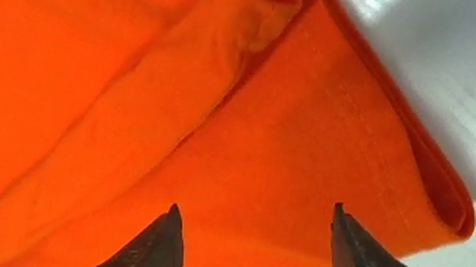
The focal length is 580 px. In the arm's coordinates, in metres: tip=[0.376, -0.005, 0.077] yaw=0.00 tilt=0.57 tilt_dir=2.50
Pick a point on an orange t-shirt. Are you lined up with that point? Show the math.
Orange t-shirt: pixel (75, 30)
Where the gripper would land: (344, 127)
Offset right in the image ≈ -0.112 m
Offset up in the image ≈ 0.019 m
Image right, in the arm's axes = (cos(yaw), sin(yaw)) = (cos(0.00), sin(0.00)) = (1.000, 0.000)
Image up, in the arm's axes = (-sin(yaw), cos(yaw)) = (0.000, 1.000)
Move = offset right * image right + offset up * image up = -0.112 * (1.000, 0.000) + 0.019 * (0.000, 1.000) = (-0.112, 0.019) m
Goal = tip + move = (0.376, -0.005) + (-0.112, 0.019) = (0.264, 0.014) m
Length of the move = sqrt((-0.112)^2 + 0.019^2) = 0.114 m
Lined up (within 0.02 m)? 0.114 >= 0.02, so no
